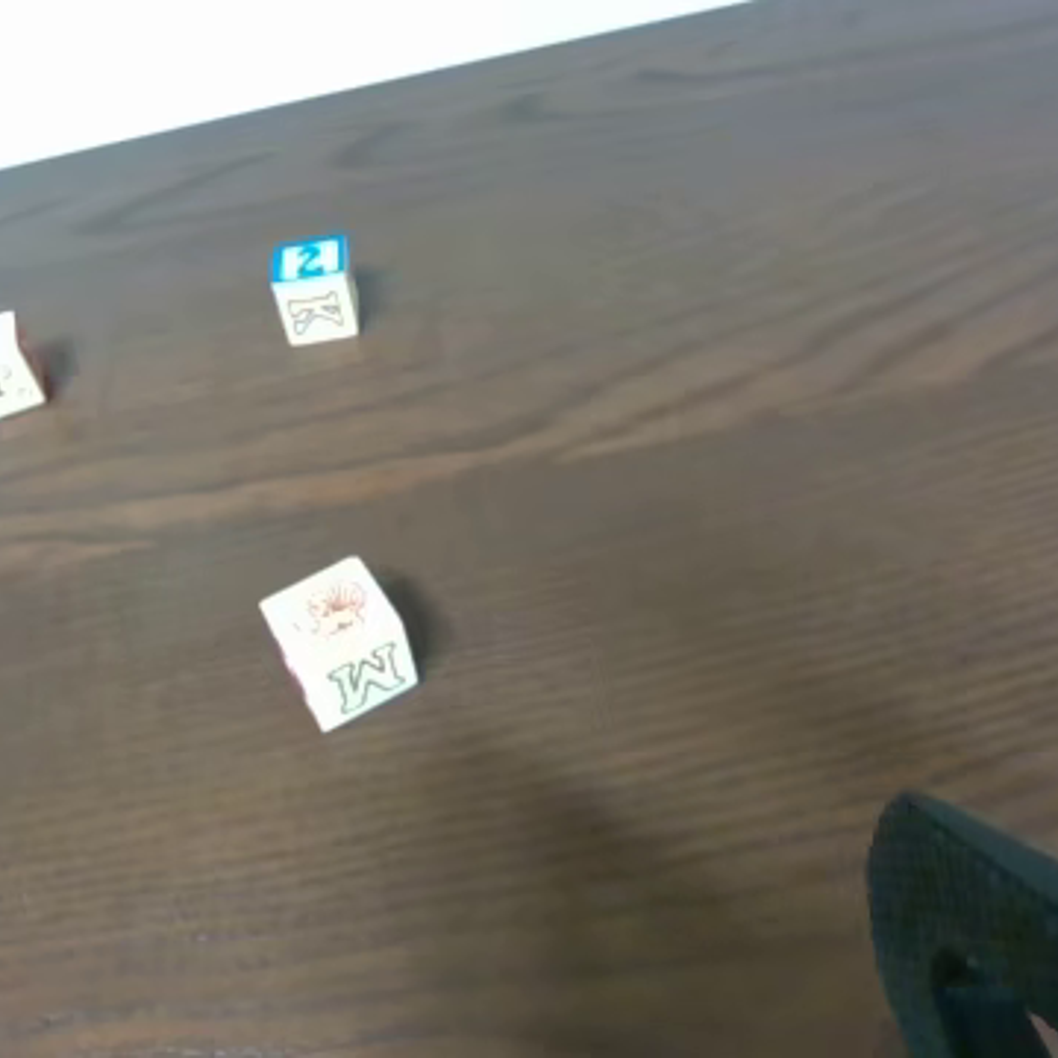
Prompt: What camera-frame translation would place the blue-lettered block seen at 315,283 exactly where the pale cube seen at 339,633 is (left/right, up/down, forward/back)? Answer in cm. No need to be exact.
Response: right by 2; down by 12; back by 12

Prompt: Is the width of the pale cube seen at 339,633 shorter than 2 cm? Reply YES or NO.
Response: NO

Prompt: Is the blue-lettered block seen at 315,283 too wide for a parallel gripper with a 2 cm stroke? Reply YES or NO.
Response: YES

